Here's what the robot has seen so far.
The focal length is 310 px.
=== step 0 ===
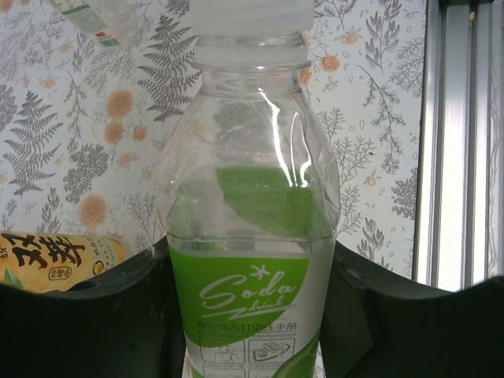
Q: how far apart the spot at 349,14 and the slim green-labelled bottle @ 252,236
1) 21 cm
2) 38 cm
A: 2
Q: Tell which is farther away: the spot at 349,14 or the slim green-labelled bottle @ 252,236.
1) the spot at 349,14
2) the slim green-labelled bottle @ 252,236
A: 1
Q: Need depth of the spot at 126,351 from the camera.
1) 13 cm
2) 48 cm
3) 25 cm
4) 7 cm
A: 4
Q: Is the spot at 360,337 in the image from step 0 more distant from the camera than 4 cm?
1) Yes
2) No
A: 1
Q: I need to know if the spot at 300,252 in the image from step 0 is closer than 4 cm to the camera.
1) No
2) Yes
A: 1
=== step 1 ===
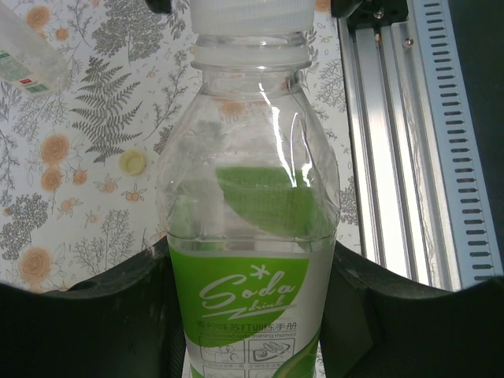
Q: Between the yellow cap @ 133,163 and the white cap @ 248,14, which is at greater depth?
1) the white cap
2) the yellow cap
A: 2
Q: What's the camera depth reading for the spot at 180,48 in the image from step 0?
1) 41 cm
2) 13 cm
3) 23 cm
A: 1
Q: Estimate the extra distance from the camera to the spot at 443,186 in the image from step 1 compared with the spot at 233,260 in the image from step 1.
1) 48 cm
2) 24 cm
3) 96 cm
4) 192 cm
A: 2
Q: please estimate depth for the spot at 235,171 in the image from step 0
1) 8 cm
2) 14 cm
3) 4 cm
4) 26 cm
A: 1
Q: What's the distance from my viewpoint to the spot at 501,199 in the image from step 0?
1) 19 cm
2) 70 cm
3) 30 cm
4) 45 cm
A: 3
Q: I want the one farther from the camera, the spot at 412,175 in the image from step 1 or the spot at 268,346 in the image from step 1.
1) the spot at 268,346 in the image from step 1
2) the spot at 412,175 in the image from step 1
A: 2
